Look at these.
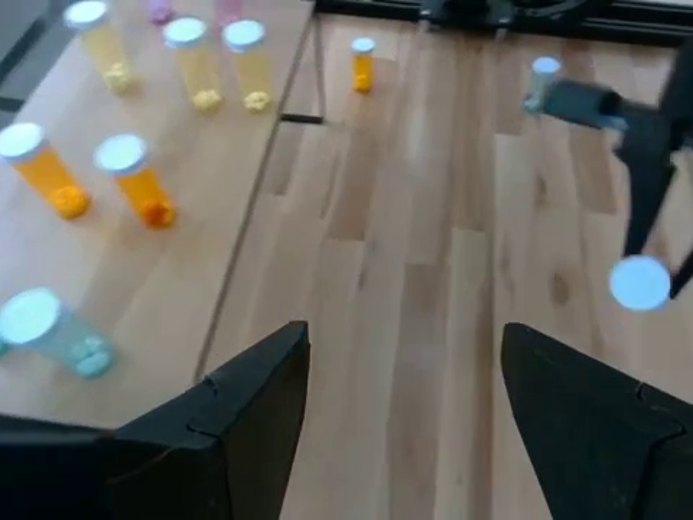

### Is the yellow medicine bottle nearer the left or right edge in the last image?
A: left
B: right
A

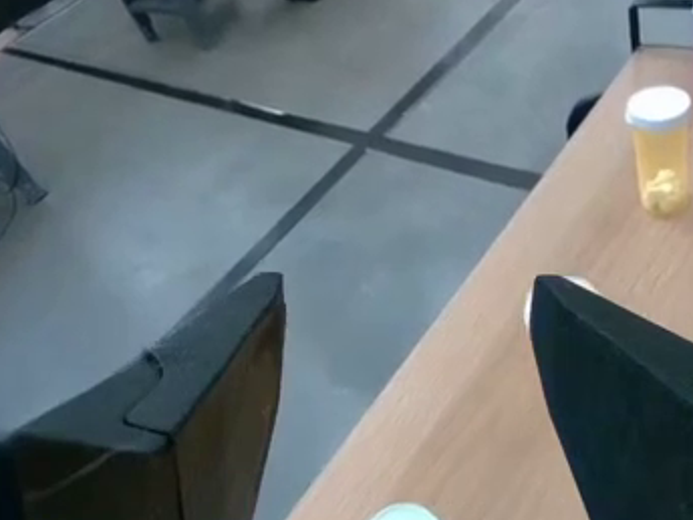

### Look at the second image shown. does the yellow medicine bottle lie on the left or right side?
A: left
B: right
B

